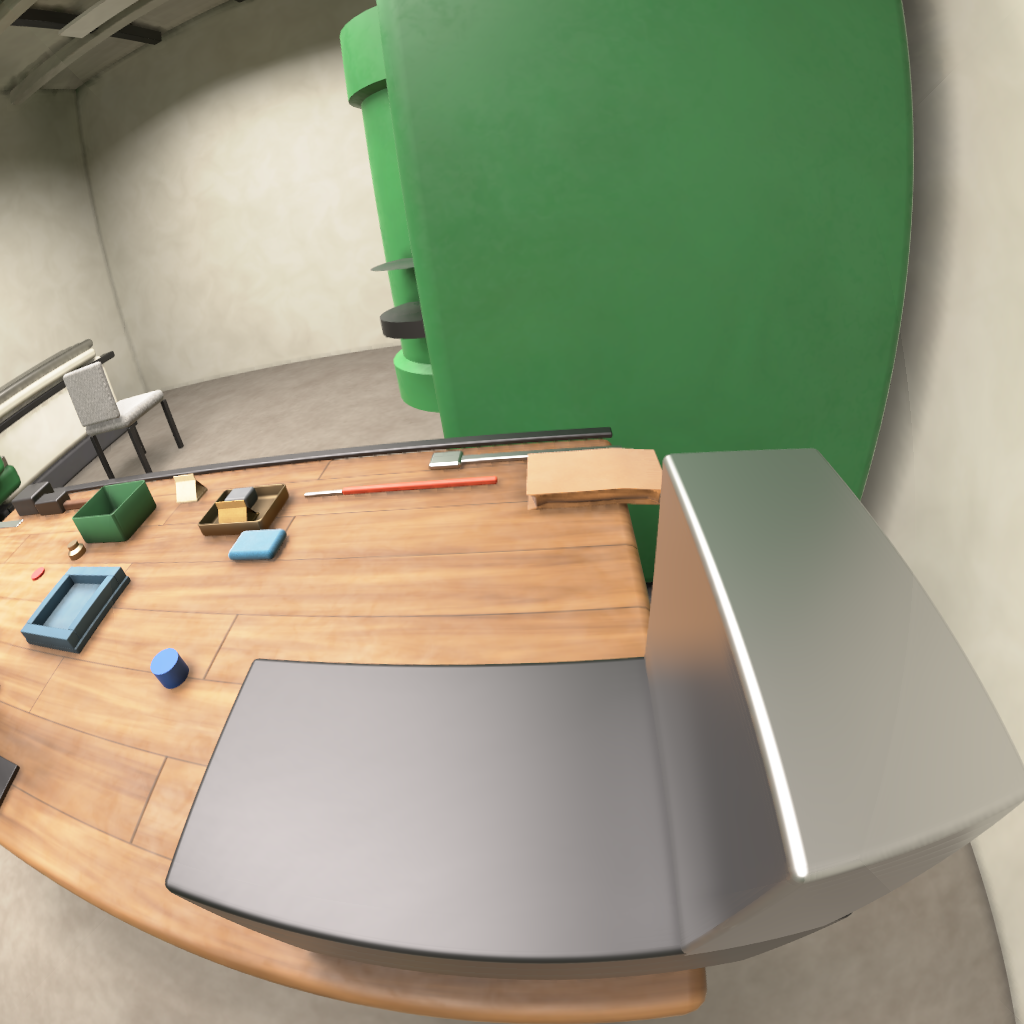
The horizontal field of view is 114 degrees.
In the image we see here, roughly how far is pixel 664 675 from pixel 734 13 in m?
1.241

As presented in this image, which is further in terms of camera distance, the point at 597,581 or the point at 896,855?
the point at 597,581

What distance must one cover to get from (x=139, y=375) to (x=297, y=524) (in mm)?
6116

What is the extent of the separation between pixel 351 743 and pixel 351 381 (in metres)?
4.196

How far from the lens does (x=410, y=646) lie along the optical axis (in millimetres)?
585

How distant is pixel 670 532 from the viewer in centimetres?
21.3

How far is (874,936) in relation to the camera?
69.2 centimetres

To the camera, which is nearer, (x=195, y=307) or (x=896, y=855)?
(x=896, y=855)

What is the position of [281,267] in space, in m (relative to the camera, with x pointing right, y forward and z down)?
(-2.282, 4.334, -2.421)

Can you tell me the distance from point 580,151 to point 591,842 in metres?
1.107

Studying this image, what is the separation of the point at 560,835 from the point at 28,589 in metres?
1.179

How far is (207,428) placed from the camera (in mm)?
3721

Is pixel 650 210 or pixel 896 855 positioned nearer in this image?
pixel 896 855

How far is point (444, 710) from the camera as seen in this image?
28.2 centimetres

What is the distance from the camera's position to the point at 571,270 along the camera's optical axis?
101.2 cm

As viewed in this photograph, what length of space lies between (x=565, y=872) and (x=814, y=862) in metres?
0.156

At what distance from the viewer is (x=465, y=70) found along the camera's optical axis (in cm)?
76.1

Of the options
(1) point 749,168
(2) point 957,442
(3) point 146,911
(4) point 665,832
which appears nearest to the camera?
(4) point 665,832

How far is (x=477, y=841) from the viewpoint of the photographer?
0.214 meters

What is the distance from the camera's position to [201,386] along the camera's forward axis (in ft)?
16.047

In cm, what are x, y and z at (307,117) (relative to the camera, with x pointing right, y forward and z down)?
(-187.4, 346.4, -361.4)

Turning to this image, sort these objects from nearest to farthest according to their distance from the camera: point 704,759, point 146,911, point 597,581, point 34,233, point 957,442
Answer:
point 704,759, point 146,911, point 597,581, point 957,442, point 34,233

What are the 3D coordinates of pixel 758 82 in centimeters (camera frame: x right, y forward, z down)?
(51.6, 71.9, -90.0)
